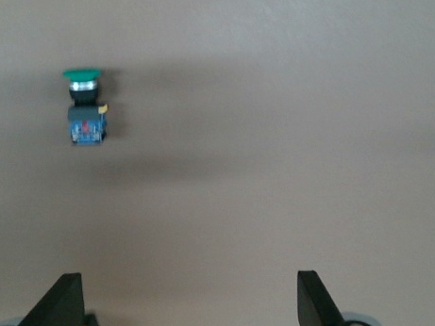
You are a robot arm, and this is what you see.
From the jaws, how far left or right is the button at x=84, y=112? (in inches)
left by 4.9 in
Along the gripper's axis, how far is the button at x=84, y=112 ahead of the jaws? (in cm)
~23.2 cm
